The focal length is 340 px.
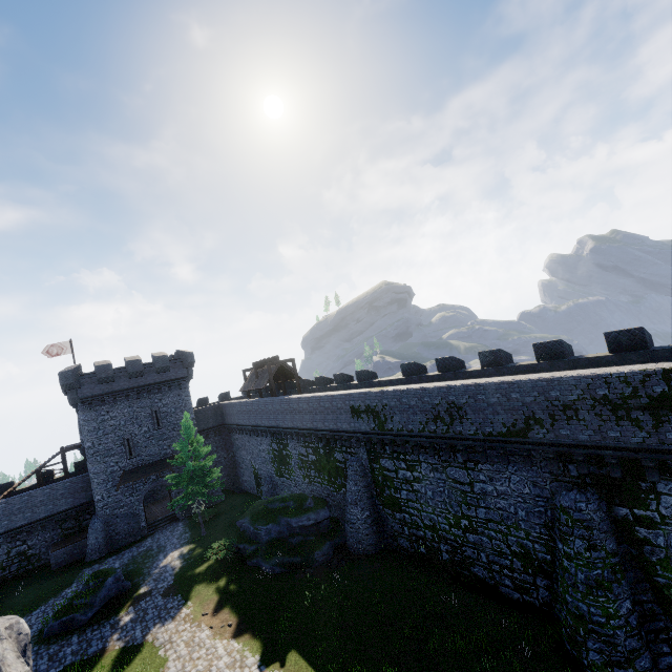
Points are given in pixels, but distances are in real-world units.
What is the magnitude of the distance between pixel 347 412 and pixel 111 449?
25.0 metres

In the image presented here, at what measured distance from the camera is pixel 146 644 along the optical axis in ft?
59.0

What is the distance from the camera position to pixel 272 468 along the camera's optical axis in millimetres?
33812

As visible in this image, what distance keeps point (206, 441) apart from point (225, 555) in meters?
18.6

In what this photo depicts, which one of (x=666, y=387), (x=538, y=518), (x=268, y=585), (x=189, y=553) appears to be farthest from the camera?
(x=189, y=553)

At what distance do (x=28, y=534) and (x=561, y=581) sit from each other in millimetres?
41268

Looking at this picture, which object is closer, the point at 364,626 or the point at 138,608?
the point at 364,626

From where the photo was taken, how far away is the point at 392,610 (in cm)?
1656

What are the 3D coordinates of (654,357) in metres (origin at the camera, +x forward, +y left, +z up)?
(13.56, -12.86, -0.87)

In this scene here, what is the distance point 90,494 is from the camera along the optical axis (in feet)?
109

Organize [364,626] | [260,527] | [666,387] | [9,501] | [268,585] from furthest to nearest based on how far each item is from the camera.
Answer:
[9,501] > [260,527] > [268,585] > [364,626] > [666,387]

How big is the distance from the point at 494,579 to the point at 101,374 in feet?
115

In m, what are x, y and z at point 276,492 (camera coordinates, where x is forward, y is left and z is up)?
(33.75, 5.96, -15.77)

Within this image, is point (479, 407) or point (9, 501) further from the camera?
point (9, 501)

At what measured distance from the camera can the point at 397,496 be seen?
20844 mm

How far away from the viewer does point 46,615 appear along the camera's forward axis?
22.2 metres

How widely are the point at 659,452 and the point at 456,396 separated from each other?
7140mm

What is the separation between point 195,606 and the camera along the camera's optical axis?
66.2ft

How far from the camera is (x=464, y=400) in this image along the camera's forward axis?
15875 mm

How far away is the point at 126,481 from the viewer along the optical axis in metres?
32.2

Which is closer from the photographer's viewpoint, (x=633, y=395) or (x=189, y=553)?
(x=633, y=395)

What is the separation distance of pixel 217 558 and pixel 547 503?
22.6 meters

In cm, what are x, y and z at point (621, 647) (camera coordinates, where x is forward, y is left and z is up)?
(1128, -957, -1045)
